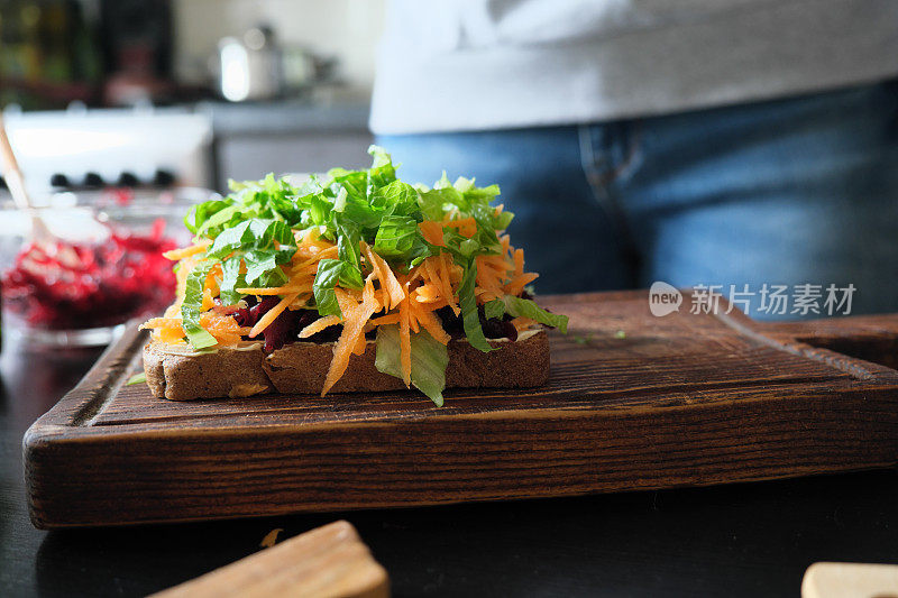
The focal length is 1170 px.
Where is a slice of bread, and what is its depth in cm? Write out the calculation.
Pixel: (315, 364)
Edges: (147, 374), (548, 364)
Apparent size = √((548 − 147)² + (374 − 364)²) = 401 px
Real size ≈ 11.4 cm
Distance from the camera = focal length × real size / apparent size = 1170 × 11.4 / 401 = 33.3 cm
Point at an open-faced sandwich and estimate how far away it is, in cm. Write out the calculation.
Pixel: (348, 292)
Edges: (143, 325), (533, 278)
Apparent size = √((533 − 143)² + (325 − 278)²) = 393 px
Real size ≈ 11.2 cm
Distance from the camera = focal length × real size / apparent size = 1170 × 11.2 / 393 = 33.3 cm
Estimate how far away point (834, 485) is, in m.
0.320
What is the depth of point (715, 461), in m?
0.317
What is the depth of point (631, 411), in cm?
31.4
